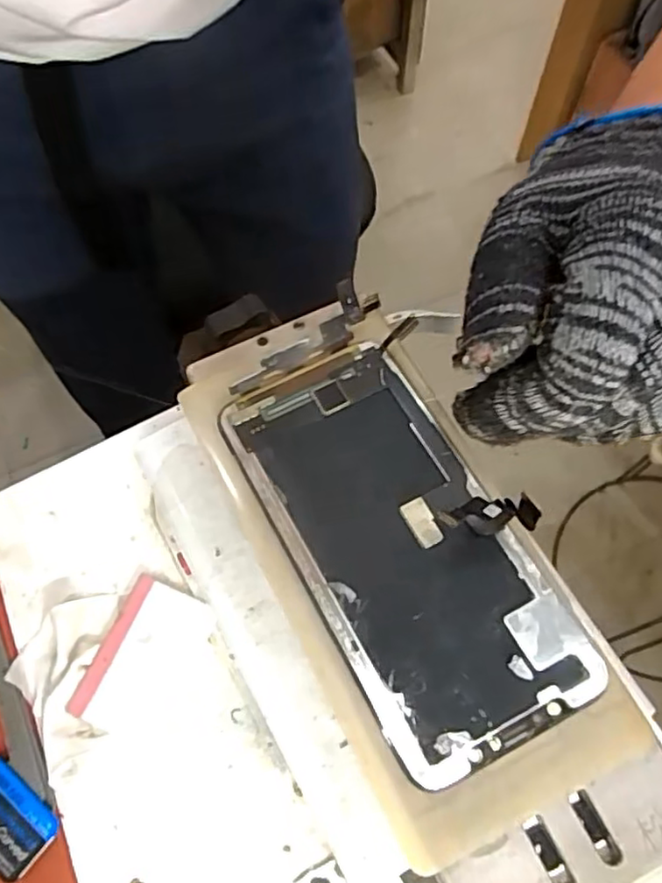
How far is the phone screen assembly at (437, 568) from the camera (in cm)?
20.8
